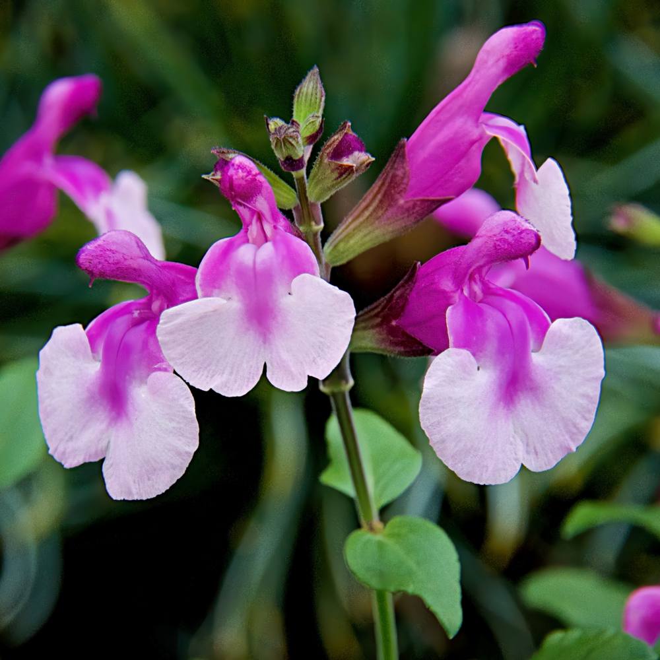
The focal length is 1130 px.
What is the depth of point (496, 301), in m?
0.139
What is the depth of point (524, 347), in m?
0.132
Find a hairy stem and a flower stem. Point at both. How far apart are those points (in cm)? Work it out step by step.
Hairy stem: at (346, 427), depth ≈ 15.2 cm
Flower stem: at (310, 221), depth ≈ 14.4 cm
Gap in the image plane ≈ 2.7 cm
Depth gap = 15.2 - 14.4 = 0.8 cm
Distance = √(gap in the image plane² + depth gap²) = √(2.7² + 0.8²) = 2.8 cm
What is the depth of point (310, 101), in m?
0.146
